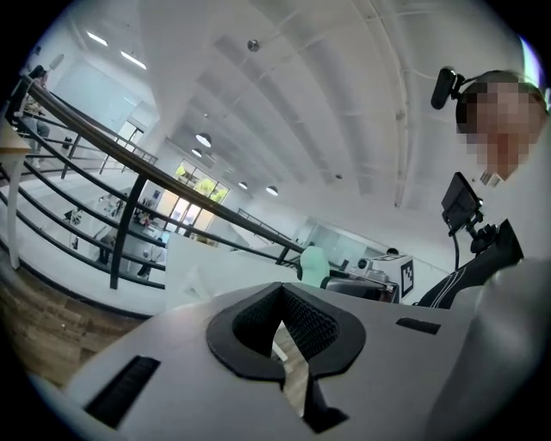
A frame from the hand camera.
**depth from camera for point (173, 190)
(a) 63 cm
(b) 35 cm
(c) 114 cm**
a

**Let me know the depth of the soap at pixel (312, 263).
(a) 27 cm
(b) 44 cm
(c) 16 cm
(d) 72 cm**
c

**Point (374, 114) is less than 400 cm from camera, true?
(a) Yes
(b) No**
a

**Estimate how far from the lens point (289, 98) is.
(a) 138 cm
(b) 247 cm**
b

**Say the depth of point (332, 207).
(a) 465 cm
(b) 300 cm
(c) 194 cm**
a

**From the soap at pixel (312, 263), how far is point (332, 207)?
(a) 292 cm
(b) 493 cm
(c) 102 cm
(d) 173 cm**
b

